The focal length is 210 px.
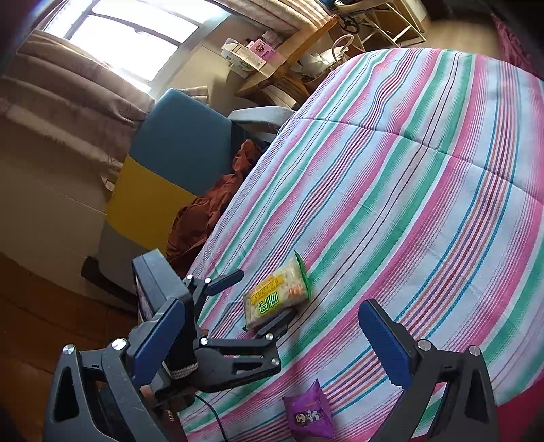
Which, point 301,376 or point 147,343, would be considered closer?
point 147,343

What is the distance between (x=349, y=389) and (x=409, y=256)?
0.417ft

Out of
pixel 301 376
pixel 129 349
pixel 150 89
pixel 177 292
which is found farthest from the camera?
pixel 150 89

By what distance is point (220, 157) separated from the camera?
0.867 meters

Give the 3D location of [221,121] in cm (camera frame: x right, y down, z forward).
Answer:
(-21.9, -51.4, 80.4)

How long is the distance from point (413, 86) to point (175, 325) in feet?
1.206

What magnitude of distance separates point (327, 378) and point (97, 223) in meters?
1.494

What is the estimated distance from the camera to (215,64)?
0.869 m

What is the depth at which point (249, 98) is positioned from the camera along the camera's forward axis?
98.4cm

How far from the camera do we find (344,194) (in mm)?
228

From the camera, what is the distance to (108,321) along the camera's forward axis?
119.1 centimetres

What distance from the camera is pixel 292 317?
215mm

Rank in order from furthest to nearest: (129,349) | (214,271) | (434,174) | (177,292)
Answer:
(214,271), (434,174), (177,292), (129,349)

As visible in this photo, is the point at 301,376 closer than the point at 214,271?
Yes

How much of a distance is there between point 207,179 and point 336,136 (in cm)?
74.5

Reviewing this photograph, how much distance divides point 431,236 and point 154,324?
0.659 feet

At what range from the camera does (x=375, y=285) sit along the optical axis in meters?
0.165

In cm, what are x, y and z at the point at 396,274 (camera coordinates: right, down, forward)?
(10.7, 3.1, 15.4)

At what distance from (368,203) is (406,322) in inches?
4.89

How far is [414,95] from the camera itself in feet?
0.586

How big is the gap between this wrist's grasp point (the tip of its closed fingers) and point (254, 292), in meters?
0.134

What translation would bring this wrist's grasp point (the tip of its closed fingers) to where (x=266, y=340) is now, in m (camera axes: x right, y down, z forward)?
(-0.006, 0.057, 0.048)

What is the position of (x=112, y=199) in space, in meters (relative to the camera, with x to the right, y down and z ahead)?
(-0.823, -0.201, 0.844)

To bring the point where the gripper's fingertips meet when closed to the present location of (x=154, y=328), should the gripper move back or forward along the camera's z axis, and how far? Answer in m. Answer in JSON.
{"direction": "back", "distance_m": 0.054}

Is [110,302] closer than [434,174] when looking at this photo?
No

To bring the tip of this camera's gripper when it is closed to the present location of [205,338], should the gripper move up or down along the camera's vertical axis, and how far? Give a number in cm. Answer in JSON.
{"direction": "down", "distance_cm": 5.9}

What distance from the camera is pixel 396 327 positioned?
75 mm
